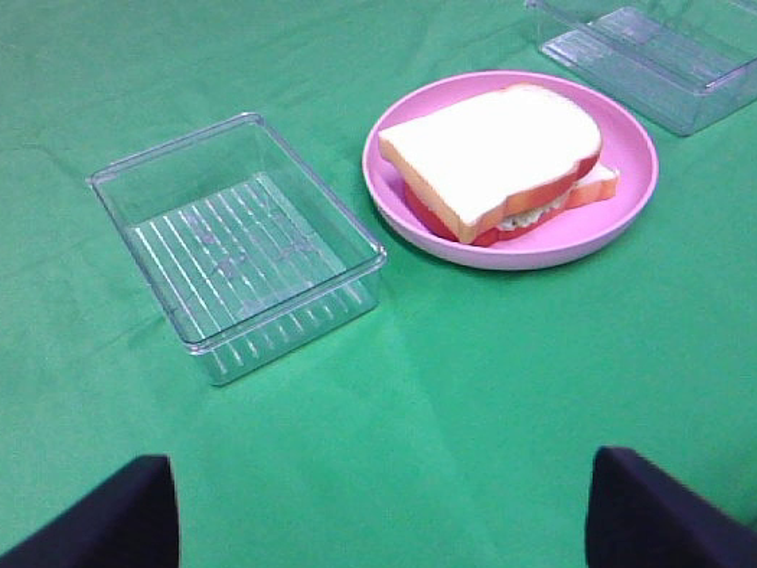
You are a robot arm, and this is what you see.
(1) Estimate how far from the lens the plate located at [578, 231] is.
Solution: 19.7 inches.
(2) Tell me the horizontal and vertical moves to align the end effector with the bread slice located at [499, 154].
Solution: Right by 3.5 inches; up by 0.1 inches.
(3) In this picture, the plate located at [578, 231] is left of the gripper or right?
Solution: Right.
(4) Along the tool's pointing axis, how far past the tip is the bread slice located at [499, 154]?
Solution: 15.5 inches.
